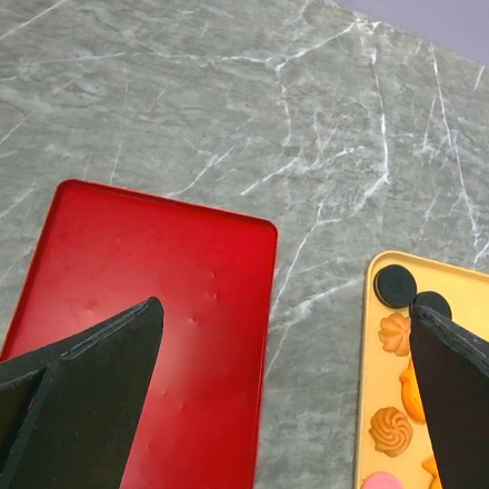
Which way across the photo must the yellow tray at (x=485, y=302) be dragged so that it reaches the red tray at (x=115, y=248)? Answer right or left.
left
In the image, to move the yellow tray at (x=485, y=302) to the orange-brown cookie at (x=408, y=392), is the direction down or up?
down
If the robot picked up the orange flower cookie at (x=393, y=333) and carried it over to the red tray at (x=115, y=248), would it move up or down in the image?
up
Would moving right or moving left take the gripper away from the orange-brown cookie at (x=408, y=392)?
left
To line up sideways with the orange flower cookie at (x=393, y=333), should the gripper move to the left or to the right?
right
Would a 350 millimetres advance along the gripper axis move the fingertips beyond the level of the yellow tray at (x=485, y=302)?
Yes
